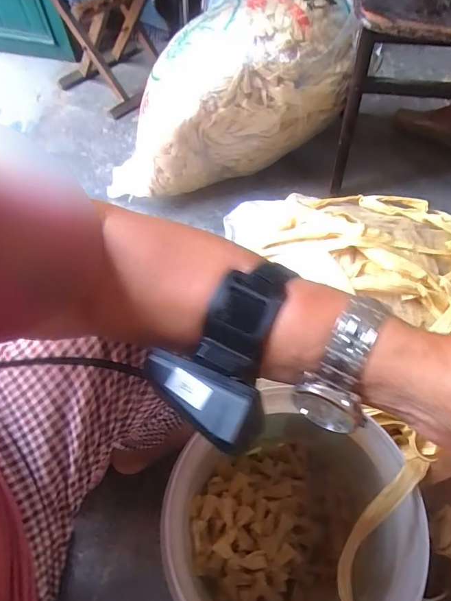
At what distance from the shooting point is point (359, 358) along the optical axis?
18.9 centimetres

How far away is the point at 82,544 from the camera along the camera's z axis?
24.83 inches

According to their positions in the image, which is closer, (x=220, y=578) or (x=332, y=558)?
(x=220, y=578)

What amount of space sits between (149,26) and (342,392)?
1.703 metres

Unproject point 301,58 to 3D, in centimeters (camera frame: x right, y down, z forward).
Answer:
(14.8, -46.4, 76.4)

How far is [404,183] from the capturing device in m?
1.051

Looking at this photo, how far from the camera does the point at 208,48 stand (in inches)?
34.20

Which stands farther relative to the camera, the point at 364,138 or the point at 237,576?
the point at 364,138

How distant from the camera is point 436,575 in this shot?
560mm

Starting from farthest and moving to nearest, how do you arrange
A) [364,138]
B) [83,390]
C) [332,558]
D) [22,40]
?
[22,40], [364,138], [332,558], [83,390]

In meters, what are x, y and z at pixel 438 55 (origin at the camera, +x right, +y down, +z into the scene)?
(0.733, -0.841, 1.331)

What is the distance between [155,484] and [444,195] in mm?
971

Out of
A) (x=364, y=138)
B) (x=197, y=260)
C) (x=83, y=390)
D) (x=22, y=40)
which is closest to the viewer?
(x=197, y=260)

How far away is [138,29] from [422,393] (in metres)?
1.507

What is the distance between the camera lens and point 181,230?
0.245 m

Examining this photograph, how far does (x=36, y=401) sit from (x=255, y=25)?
0.827 metres

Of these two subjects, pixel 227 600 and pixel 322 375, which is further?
pixel 227 600

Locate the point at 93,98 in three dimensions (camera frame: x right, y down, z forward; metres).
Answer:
(-0.419, -0.653, 1.338)

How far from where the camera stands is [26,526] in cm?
31.5

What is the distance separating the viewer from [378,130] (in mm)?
1101

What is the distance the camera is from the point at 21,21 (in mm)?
1387

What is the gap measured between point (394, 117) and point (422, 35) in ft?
1.692

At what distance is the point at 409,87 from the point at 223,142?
1.274 ft
